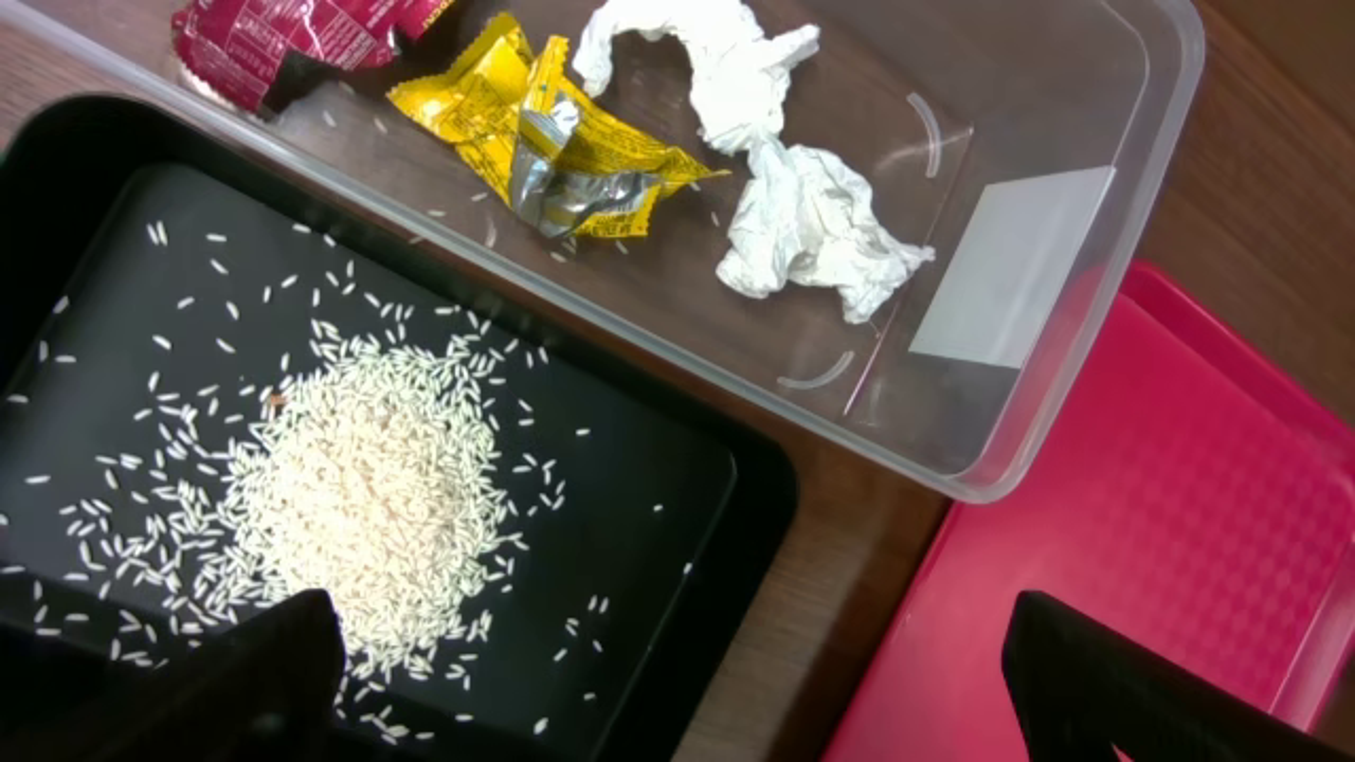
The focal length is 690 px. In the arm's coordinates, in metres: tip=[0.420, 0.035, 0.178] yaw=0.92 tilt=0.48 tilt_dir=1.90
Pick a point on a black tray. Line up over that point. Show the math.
Black tray: at (111, 170)
Where the gripper would land: (546, 440)
Error right in the picture ≈ -0.140 m
Error up in the picture ≈ 0.095 m
Picture right, in the arm's axes = (cos(yaw), sin(yaw)) = (cos(0.92), sin(0.92)) = (0.606, 0.796)
Picture up, in the arm's axes = (-sin(yaw), cos(yaw)) = (-0.796, 0.606)
Move = error right × picture right + error up × picture up = -0.140 × (0.606, 0.796) + 0.095 × (-0.796, 0.606) = (-0.160, -0.054) m
Goal = tip + move = (0.420, 0.035) + (-0.160, -0.054) = (0.260, -0.019) m
Distance to move = √((-0.160)² + (-0.054)²) = 0.169 m
Already lined up (within 0.02 m)? 0.169 ≥ 0.02, so no
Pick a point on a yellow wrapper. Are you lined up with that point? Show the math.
Yellow wrapper: at (581, 172)
Where the gripper would land: (546, 440)
Error right in the picture ≈ 0.010 m
Error up in the picture ≈ 0.099 m
Picture right, in the arm's axes = (cos(yaw), sin(yaw)) = (cos(0.92), sin(0.92)) = (0.606, 0.796)
Picture up, in the arm's axes = (-sin(yaw), cos(yaw)) = (-0.796, 0.606)
Move = error right × picture right + error up × picture up = 0.010 × (0.606, 0.796) + 0.099 × (-0.796, 0.606) = (-0.073, 0.068) m
Goal = tip + move = (0.420, 0.035) + (-0.073, 0.068) = (0.347, 0.103) m
Distance to move = √((-0.073)² + 0.068²) = 0.100 m
Lined up (within 0.02 m)? 0.100 ≥ 0.02, so no
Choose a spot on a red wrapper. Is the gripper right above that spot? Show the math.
Red wrapper: at (238, 34)
Where the gripper would land: (546, 440)
Error right in the picture ≈ -0.098 m
Error up in the picture ≈ 0.135 m
Picture right, in the arm's axes = (cos(yaw), sin(yaw)) = (cos(0.92), sin(0.92)) = (0.606, 0.796)
Picture up, in the arm's axes = (-sin(yaw), cos(yaw)) = (-0.796, 0.606)
Move = error right × picture right + error up × picture up = -0.098 × (0.606, 0.796) + 0.135 × (-0.796, 0.606) = (-0.167, 0.004) m
Goal = tip + move = (0.420, 0.035) + (-0.167, 0.004) = (0.253, 0.039) m
Distance to move = √((-0.167)² + 0.004²) = 0.167 m
Lined up (within 0.02 m)? 0.167 ≥ 0.02, so no
